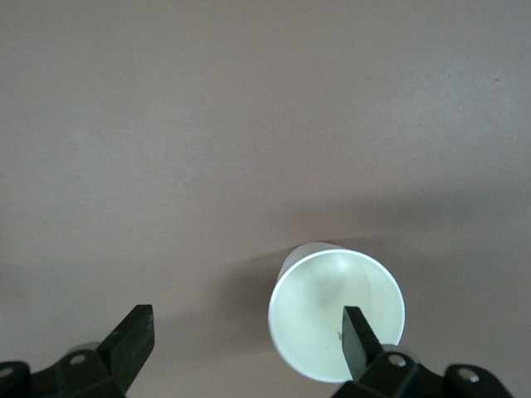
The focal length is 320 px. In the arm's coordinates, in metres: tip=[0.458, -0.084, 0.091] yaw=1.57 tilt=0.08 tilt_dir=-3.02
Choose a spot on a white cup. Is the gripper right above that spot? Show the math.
White cup: pixel (323, 277)
Going straight down, the gripper lands at: (257, 277)
Gap right in the image ≈ 0.054 m
Gap up in the image ≈ 0.000 m
Image right, in the arm's axes = (cos(yaw), sin(yaw)) = (cos(1.57), sin(1.57)) = (0.001, 1.000)
Image up, in the arm's axes = (-sin(yaw), cos(yaw)) = (-1.000, 0.001)
Move = gap right × image right + gap up × image up = 0.054 × (0.001, 1.000) + 0.000 × (-1.000, 0.001) = (0.000, 0.054) m
Goal = tip + move = (0.458, -0.084) + (0.000, 0.054) = (0.458, -0.030) m
Distance to move = √(0.000² + 0.054²) = 0.054 m
Lined up (within 0.02 m)? 0.054 ≥ 0.02, so no
